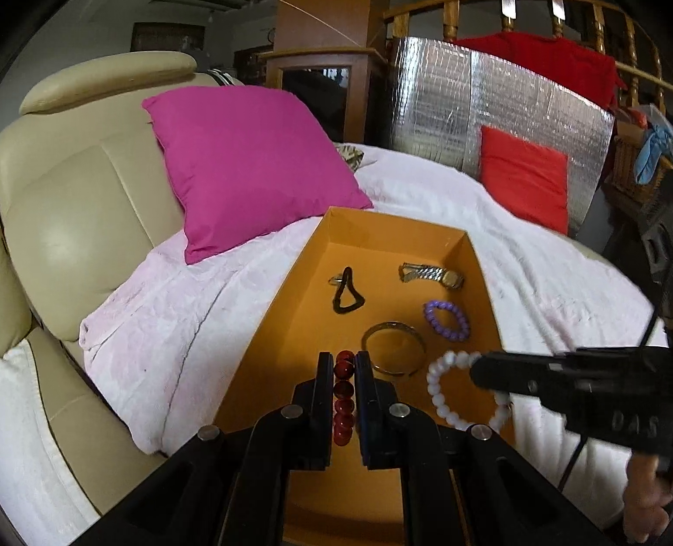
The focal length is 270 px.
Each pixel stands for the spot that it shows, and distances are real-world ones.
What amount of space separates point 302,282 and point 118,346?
26.1 cm

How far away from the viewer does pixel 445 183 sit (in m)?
0.643

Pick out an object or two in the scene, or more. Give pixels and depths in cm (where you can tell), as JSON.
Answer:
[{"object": "gold bangle", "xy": [394, 347]}, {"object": "red bead bracelet", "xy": [344, 401]}, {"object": "pink sheet", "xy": [218, 297], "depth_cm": 30.6}, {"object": "orange tray", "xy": [314, 262]}]

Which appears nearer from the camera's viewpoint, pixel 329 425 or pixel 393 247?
pixel 329 425

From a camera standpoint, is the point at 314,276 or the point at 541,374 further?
the point at 314,276

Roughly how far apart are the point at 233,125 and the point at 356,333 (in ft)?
1.307

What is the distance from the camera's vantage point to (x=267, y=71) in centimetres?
81.7

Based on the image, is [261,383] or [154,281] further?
[154,281]

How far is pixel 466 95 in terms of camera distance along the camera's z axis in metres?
0.811

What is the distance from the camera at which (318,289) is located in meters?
0.316

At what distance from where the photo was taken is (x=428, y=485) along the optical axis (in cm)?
4.5

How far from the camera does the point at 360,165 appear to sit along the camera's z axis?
0.659m

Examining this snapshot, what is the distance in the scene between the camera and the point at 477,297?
263 mm

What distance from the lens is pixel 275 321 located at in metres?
0.222

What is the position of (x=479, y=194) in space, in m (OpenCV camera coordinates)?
(0.381, -0.217, 0.623)

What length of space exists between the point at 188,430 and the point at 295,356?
0.429 ft

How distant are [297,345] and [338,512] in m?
0.159

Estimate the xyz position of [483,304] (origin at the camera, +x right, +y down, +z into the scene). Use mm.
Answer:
(152, 30, 245)
